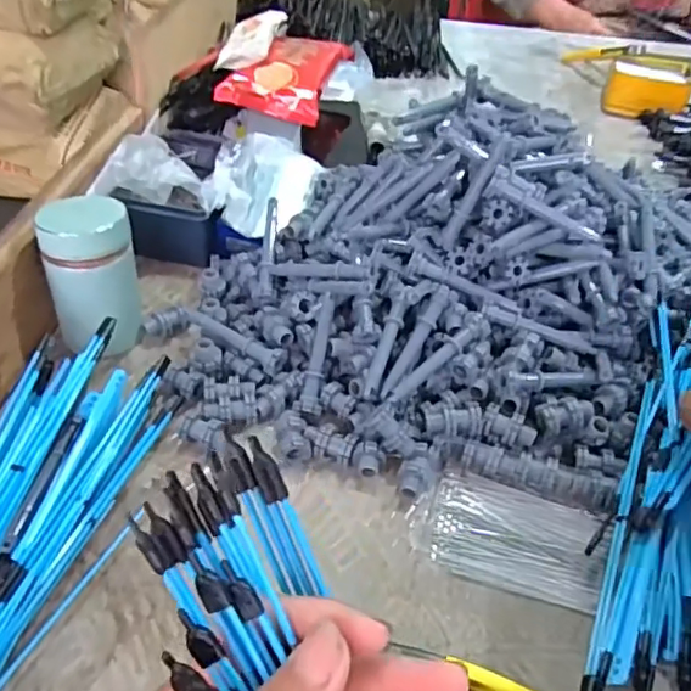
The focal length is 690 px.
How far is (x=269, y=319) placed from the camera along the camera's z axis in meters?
0.548

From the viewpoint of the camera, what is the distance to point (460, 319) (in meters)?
0.523

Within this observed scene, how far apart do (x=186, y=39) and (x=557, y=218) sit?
51.4 centimetres

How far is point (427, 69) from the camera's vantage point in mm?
1016

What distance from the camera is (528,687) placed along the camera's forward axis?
38.1cm

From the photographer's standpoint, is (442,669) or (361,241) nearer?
(442,669)

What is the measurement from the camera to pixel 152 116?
27.01 inches

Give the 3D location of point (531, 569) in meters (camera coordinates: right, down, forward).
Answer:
(0.119, 0.145, 0.443)

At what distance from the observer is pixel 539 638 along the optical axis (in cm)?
40.6

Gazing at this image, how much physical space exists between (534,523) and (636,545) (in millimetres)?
70

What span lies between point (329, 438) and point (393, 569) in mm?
101

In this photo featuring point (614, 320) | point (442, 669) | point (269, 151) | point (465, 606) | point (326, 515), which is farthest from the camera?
point (269, 151)

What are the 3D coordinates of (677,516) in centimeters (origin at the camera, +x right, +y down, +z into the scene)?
(20.5, 10.6, 42.6)

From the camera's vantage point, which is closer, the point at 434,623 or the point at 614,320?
the point at 434,623

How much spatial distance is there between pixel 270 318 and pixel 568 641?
1.015 ft

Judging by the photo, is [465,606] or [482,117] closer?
[465,606]

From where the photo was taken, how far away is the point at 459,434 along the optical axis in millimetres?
481

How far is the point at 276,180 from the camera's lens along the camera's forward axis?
0.632 m

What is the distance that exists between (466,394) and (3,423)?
0.318m

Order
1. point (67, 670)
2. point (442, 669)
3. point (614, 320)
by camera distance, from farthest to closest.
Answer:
point (614, 320) → point (67, 670) → point (442, 669)

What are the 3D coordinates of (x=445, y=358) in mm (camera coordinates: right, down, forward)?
(74, 9, 506)

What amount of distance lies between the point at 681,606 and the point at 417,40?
90.1 cm

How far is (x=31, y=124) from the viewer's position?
2046 mm
